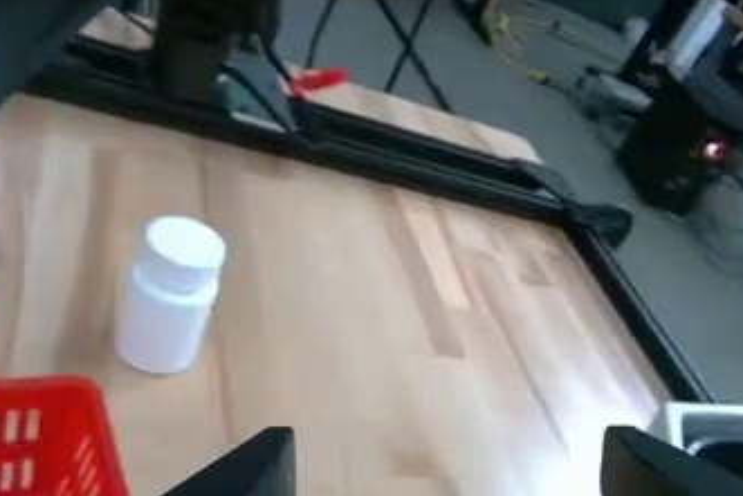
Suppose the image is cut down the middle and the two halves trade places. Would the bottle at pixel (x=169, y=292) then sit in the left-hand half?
no
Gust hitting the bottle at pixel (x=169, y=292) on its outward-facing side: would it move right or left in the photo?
right
